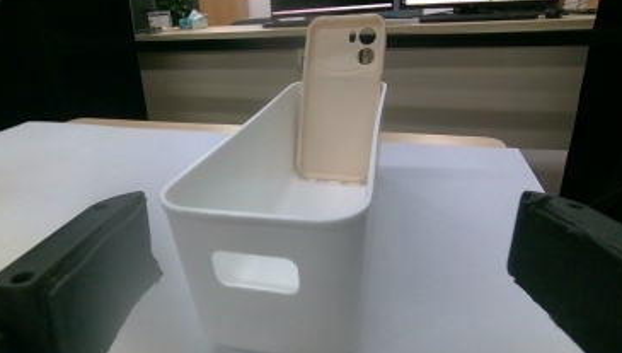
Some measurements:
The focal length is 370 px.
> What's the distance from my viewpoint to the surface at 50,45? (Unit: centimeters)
roughly 142.1 cm
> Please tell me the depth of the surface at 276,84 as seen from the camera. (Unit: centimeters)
roughly 162.0 cm
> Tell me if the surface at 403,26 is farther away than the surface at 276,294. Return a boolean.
true
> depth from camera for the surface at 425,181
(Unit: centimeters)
roughly 38.3 cm
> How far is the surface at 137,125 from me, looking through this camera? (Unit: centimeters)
roughly 68.2 cm
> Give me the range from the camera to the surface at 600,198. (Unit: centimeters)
roughly 109.1 cm
